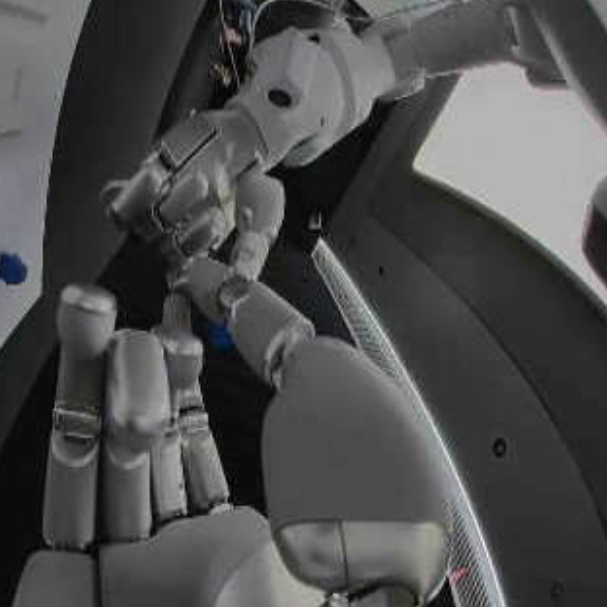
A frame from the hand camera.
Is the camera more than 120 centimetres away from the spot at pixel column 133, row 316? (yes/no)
no

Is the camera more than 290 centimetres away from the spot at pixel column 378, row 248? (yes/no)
no

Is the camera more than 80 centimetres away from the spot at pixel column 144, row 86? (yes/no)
no

